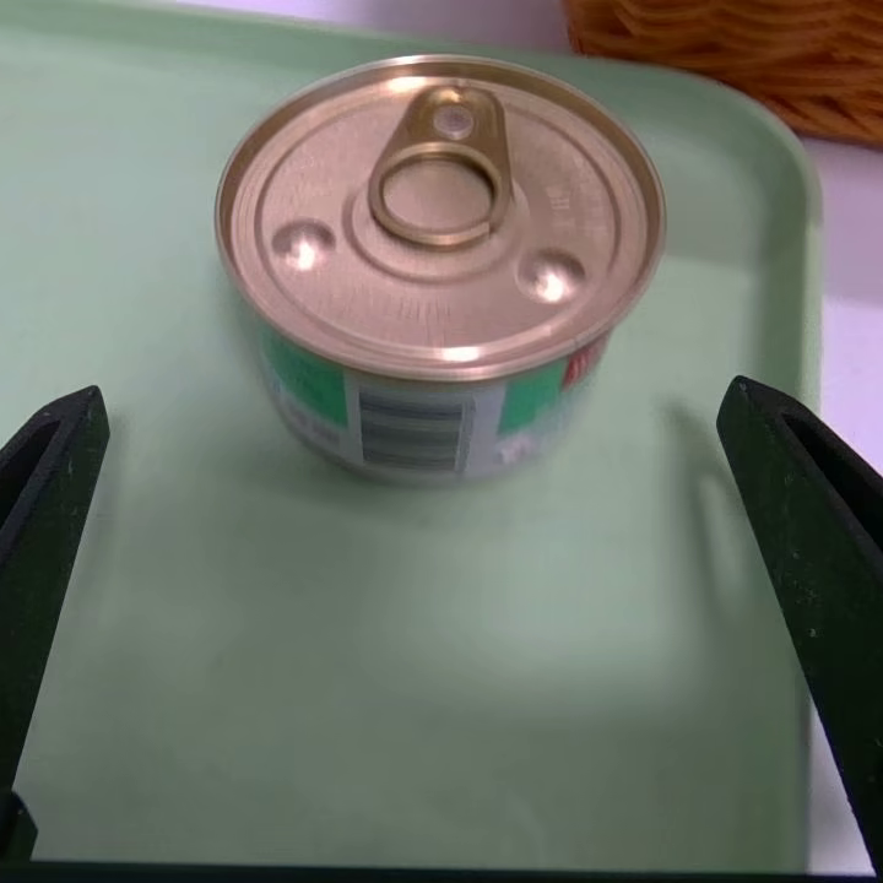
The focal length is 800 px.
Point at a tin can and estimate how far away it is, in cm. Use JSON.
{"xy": [439, 225], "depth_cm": 11.9}
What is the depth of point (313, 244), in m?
0.119
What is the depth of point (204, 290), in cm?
17.8
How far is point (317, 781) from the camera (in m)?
0.122
